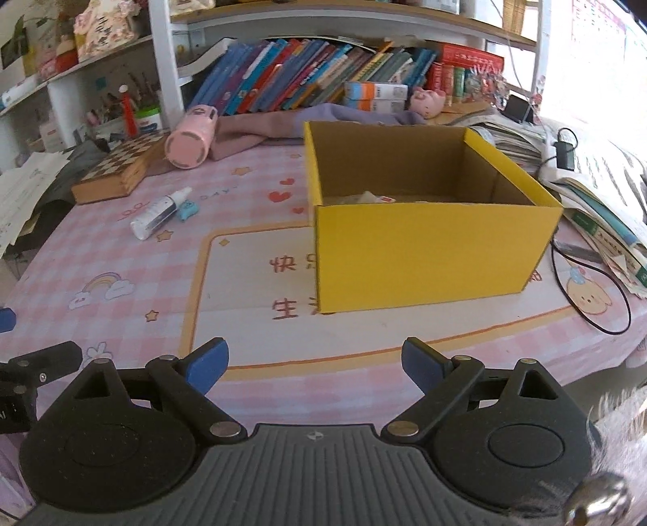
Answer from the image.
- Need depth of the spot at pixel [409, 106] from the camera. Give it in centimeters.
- About 65.9 cm
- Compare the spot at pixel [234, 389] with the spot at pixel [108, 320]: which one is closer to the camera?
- The spot at pixel [234, 389]
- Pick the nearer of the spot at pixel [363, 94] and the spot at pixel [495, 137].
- The spot at pixel [495, 137]
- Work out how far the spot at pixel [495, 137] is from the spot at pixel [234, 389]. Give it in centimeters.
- About 65.0 cm
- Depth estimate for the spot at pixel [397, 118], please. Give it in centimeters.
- About 64.1 cm
